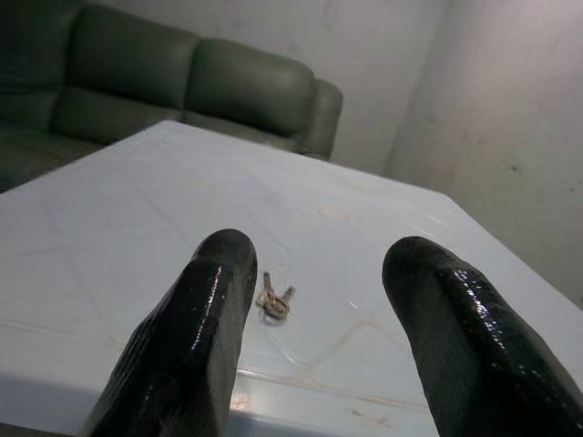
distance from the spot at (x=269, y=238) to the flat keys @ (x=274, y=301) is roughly 13.8 centimetres
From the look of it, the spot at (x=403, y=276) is 9.4 centimetres from the camera.
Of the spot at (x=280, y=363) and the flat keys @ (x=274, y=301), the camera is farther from the flat keys @ (x=274, y=301).
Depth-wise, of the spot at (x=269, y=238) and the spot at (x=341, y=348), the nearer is the spot at (x=341, y=348).
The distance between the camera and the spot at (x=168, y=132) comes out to 81.8 centimetres.
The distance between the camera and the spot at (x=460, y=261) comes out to 8.1 centimetres.
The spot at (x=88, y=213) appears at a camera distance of 39.4 centimetres.
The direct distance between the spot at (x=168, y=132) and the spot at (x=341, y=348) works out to 67.3 centimetres.
